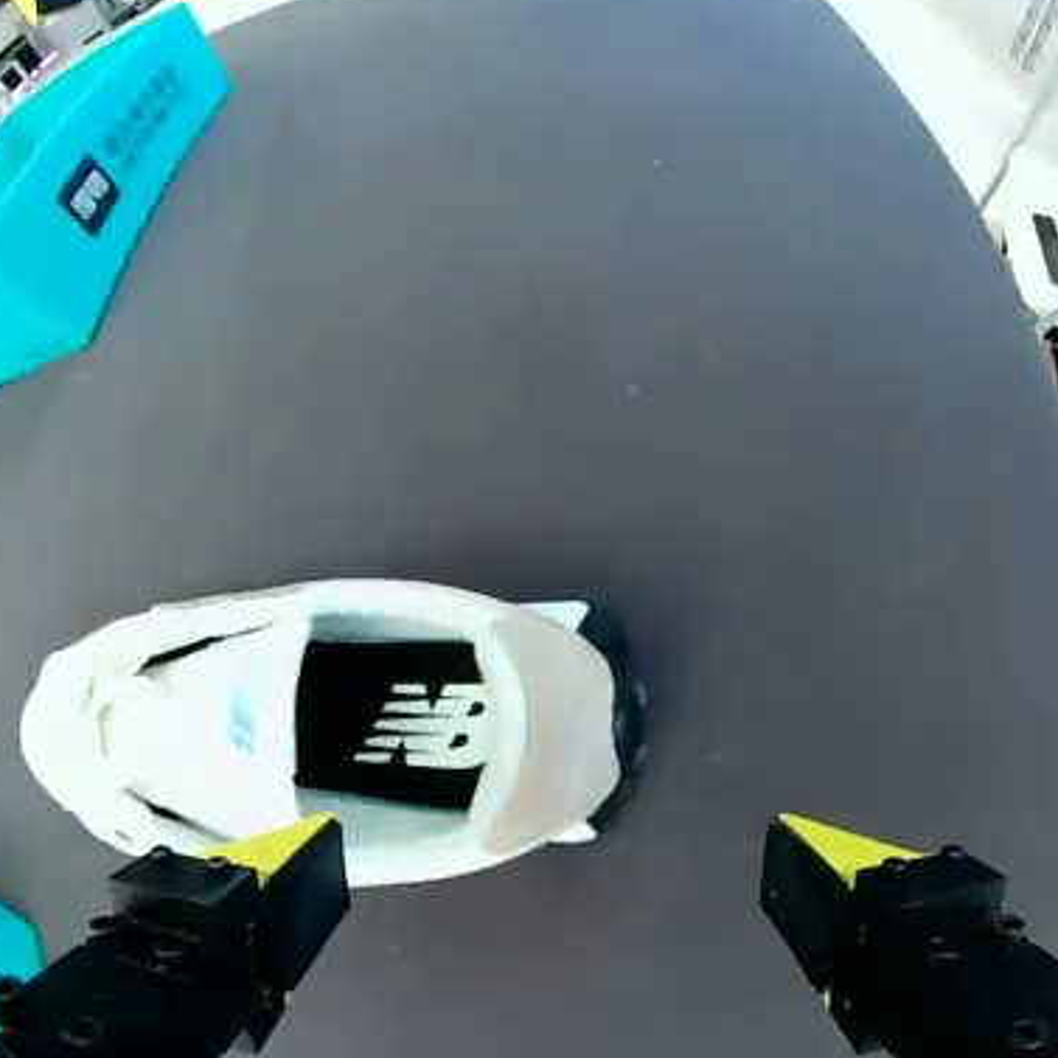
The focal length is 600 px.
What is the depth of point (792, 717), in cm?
22.9
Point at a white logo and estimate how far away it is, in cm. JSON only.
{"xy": [442, 733], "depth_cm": 19.5}
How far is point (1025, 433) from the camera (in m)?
0.244
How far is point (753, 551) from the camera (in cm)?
24.4
